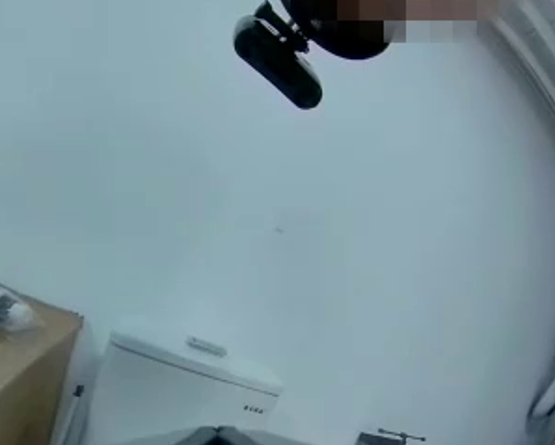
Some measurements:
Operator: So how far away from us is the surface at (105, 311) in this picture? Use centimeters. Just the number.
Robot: 56.2
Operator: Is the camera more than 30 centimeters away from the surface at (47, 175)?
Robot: yes
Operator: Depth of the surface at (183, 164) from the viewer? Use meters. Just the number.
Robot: 0.688
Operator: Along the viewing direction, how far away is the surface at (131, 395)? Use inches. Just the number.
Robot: 15.3
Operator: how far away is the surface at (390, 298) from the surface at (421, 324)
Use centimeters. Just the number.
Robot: 19.7
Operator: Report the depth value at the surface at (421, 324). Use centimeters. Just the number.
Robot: 94.8
